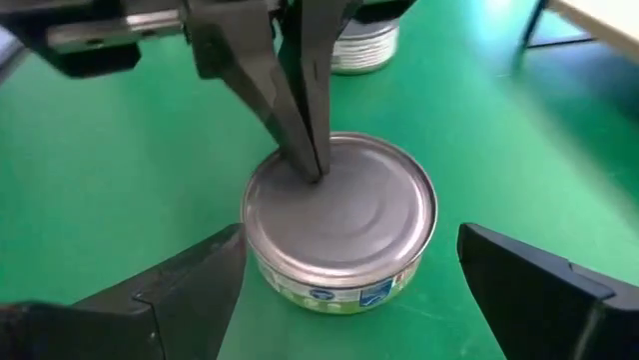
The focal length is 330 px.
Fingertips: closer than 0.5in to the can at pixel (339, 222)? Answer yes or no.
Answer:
No
